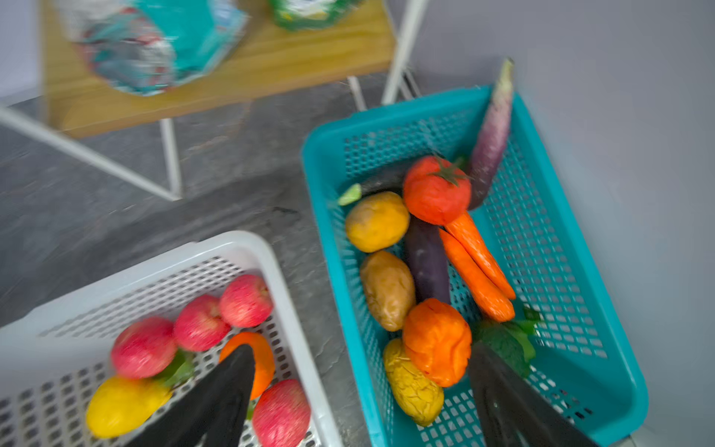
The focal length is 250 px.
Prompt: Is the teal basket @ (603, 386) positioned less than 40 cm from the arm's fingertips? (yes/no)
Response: yes

